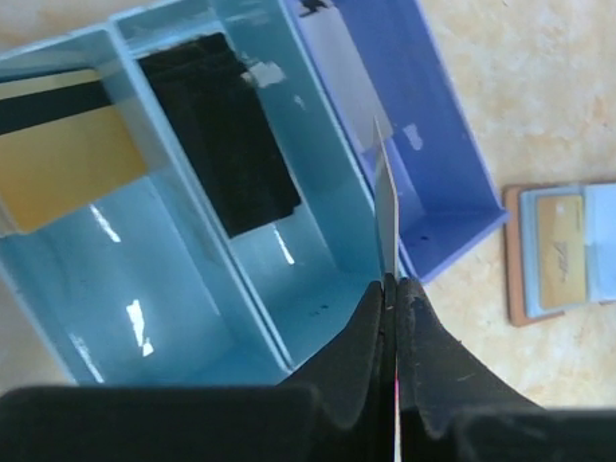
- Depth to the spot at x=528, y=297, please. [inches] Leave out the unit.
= 16.3
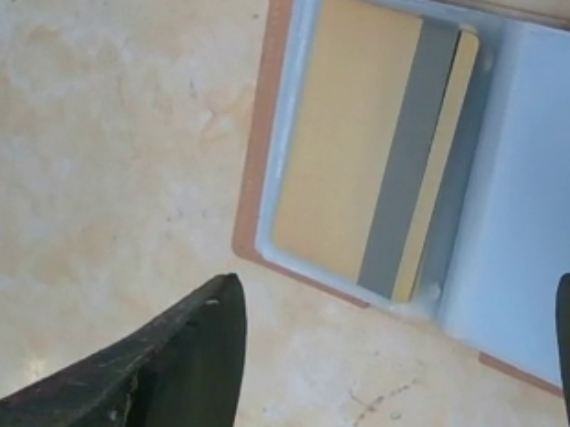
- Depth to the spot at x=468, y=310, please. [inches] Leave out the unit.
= 9.2
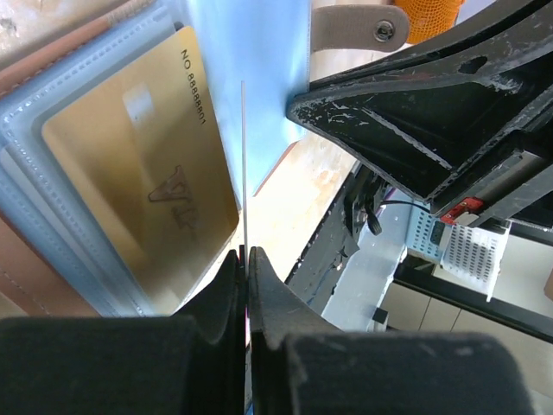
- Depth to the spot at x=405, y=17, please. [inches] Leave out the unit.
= 6.8
